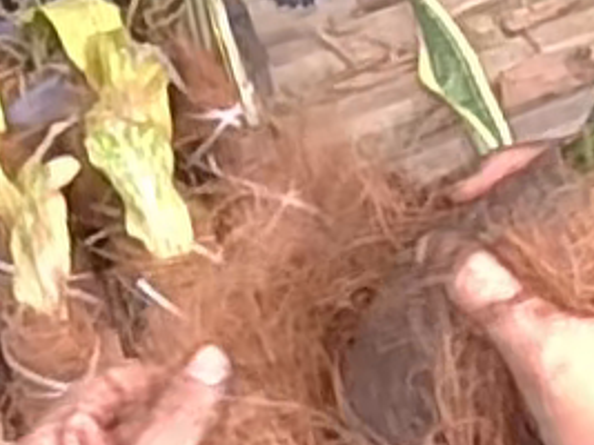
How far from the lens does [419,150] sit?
105.2 cm

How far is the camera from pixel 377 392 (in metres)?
0.486

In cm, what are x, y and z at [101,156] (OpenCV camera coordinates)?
(-11.7, -4.0, 85.8)

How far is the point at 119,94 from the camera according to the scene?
91.2cm

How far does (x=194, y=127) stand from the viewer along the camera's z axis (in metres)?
0.948

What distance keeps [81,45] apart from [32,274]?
0.559 feet

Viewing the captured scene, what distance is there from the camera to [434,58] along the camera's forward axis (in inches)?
42.47

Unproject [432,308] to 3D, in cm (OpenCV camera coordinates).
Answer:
(4.4, 2.8, 44.0)

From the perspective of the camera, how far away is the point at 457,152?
103.1cm

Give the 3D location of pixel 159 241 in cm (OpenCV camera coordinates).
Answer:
(-8.3, 1.2, 85.8)

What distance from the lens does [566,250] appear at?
1.368 ft

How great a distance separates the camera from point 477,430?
439mm

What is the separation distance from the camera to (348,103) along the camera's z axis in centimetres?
109.6
